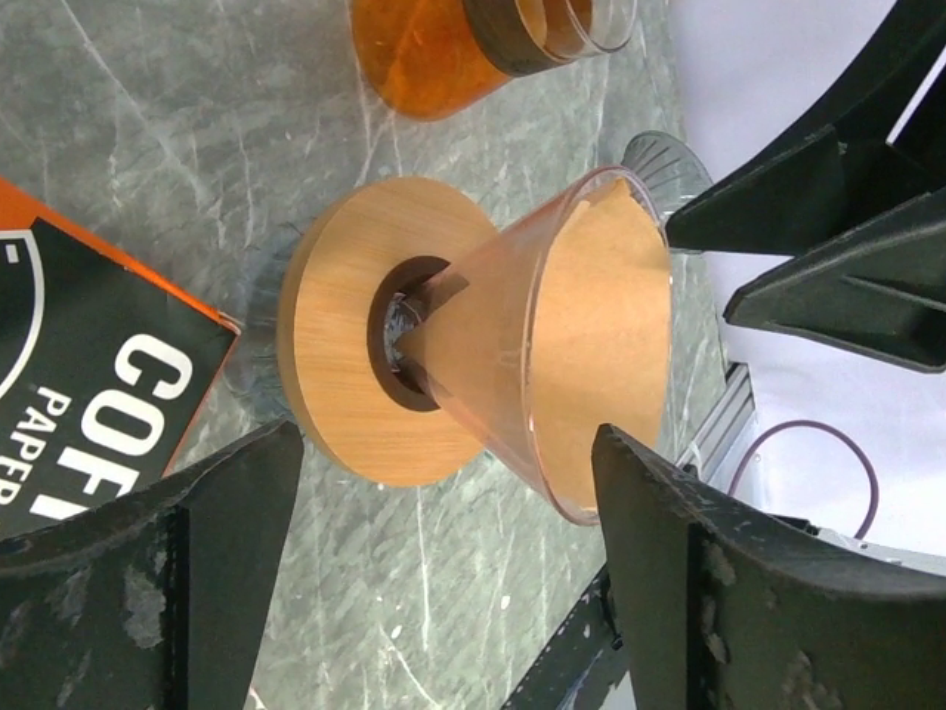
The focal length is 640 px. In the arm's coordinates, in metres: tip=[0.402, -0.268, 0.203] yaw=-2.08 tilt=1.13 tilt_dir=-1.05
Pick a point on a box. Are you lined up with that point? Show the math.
Box: pixel (34, 355)
Where the gripper would land if lowered vertically: (195, 404)
Error right in the picture ~ -0.053 m
Error up in the picture ~ 0.017 m
Picture right, in the arm's axes = (cos(yaw), sin(yaw)) = (cos(-2.08), sin(-2.08)) = (-0.487, -0.873)
Picture up, in the arm's axes = (-sin(yaw), cos(yaw)) = (0.873, -0.487)
Move = error right * picture right + error up * picture up = -0.053 * (-0.487, -0.873) + 0.017 * (0.873, -0.487) = (0.041, 0.038) m
Goal = tip + move = (0.402, -0.268) + (0.041, 0.038) = (0.443, -0.230) m
Distance to move = sqrt(0.041**2 + 0.038**2) = 0.056 m
Lined up (within 0.02 m)? 0.056 >= 0.02, so no
